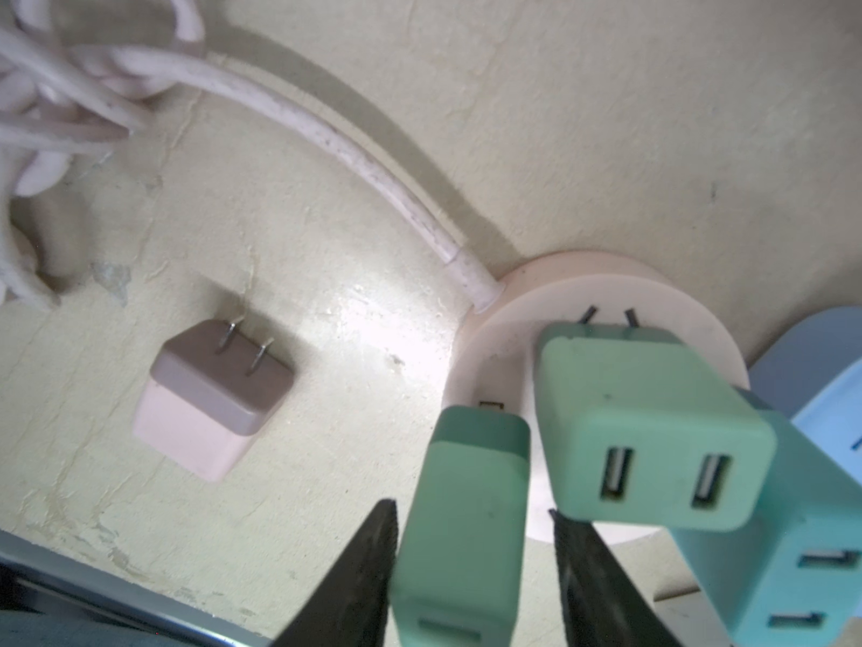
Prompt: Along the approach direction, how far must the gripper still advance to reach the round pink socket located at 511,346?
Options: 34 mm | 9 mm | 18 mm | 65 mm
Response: 34 mm

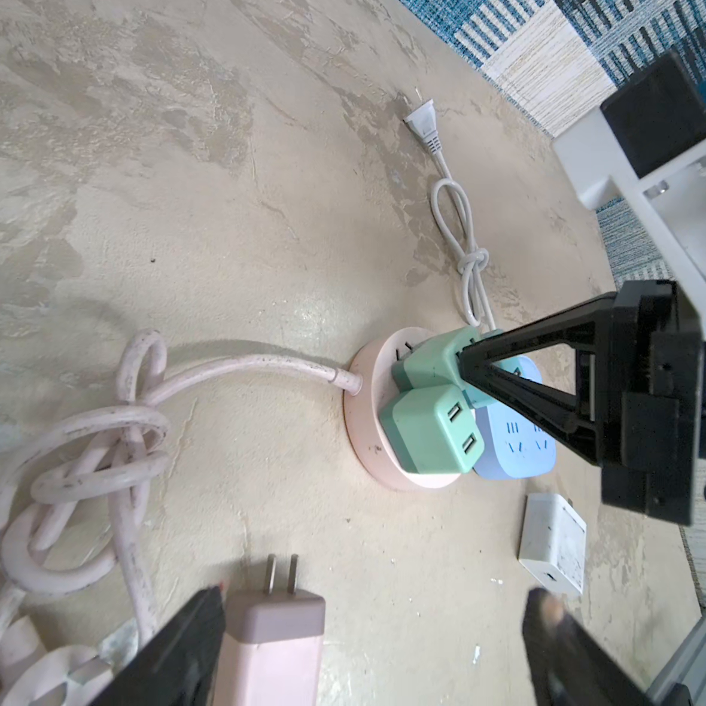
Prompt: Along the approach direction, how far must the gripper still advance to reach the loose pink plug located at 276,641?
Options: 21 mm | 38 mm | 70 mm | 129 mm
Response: 38 mm

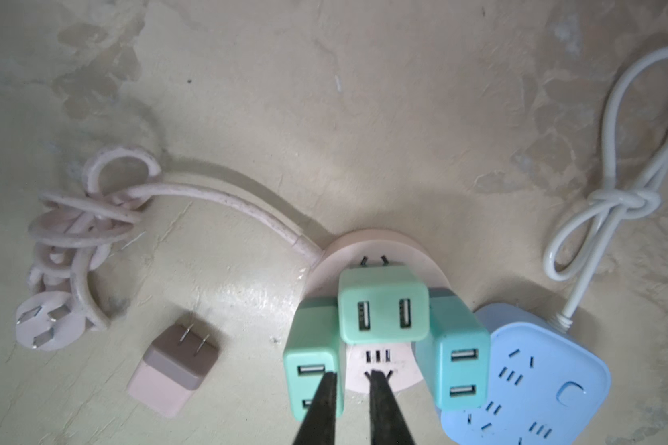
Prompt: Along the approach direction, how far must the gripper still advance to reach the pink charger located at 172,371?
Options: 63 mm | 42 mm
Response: 63 mm

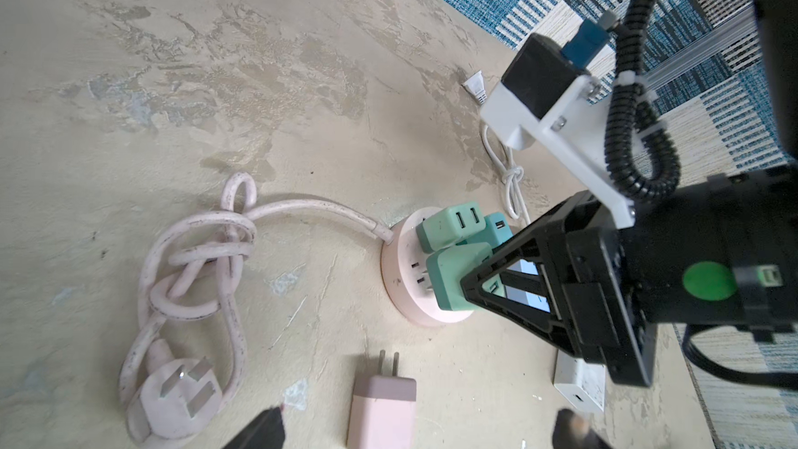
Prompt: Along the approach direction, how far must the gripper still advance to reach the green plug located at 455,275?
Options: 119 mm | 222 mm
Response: 119 mm

